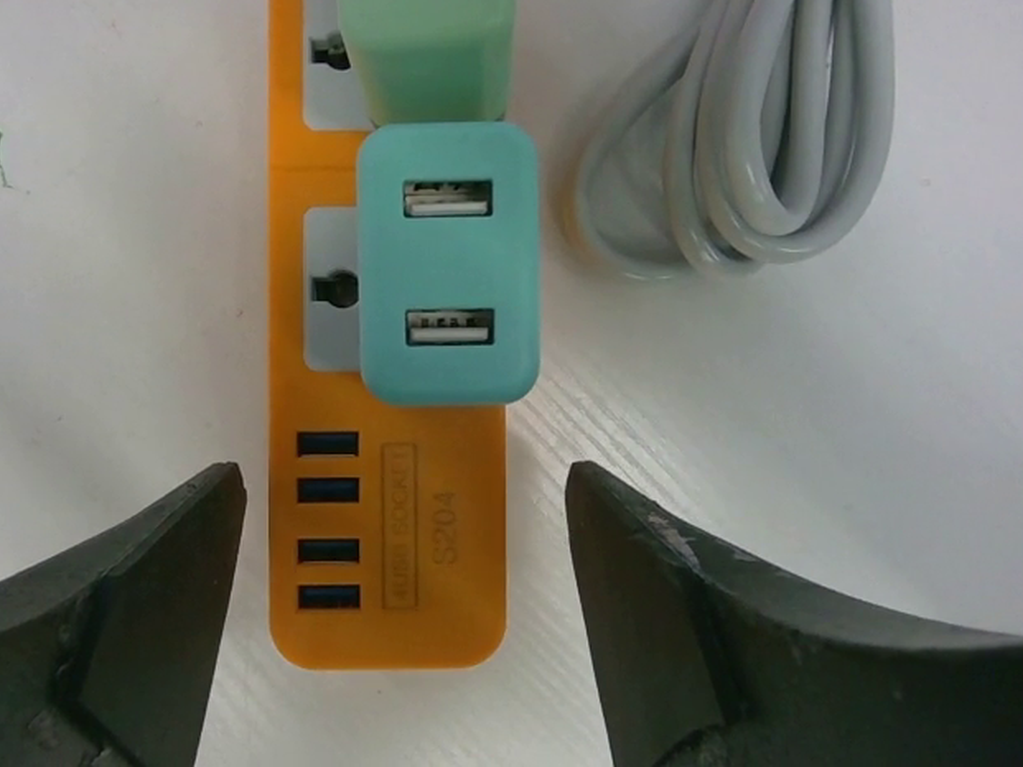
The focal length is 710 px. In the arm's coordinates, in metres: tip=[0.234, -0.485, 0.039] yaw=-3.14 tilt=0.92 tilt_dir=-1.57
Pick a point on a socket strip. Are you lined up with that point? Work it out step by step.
Socket strip: pixel (389, 570)
Going straight down, the gripper lands at: (403, 463)
Offset right in the picture ≈ -0.003 m
Offset up in the picture ≈ -0.021 m
Picture right, in the arm's axes = (cos(yaw), sin(yaw)) = (cos(-3.14), sin(-3.14)) = (-1.000, -0.002)
Picture up, in the arm's axes = (-sin(yaw), cos(yaw)) = (0.002, -1.000)
Move = offset right · picture right + offset up · picture up = -0.003 · (-1.000, -0.002) + (-0.021) · (0.002, -1.000) = (0.003, 0.021) m
New position = tip + move = (0.234, -0.485) + (0.003, 0.021) = (0.237, -0.464) m
Distance to move = √(0.003² + 0.021²) = 0.021 m
Lined up (within 0.02 m)? 0.021 ≥ 0.02, so no
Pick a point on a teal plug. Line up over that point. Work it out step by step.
Teal plug: pixel (447, 173)
Going straight down, the gripper lands at: (403, 463)
Offset right in the picture ≈ 0.007 m
Offset up in the picture ≈ 0.044 m
Picture right, in the arm's axes = (cos(yaw), sin(yaw)) = (cos(-3.14), sin(-3.14)) = (-1.000, -0.002)
Picture up, in the arm's axes = (-sin(yaw), cos(yaw)) = (0.002, -1.000)
Move = offset right · picture right + offset up · picture up = 0.007 · (-1.000, -0.002) + 0.044 · (0.002, -1.000) = (-0.007, -0.044) m
New position = tip + move = (0.234, -0.485) + (-0.007, -0.044) = (0.227, -0.529) m
Distance to move = √((-0.007)² + (-0.044)²) = 0.045 m
Already lined up (within 0.02 m)? 0.045 ≥ 0.02, so no
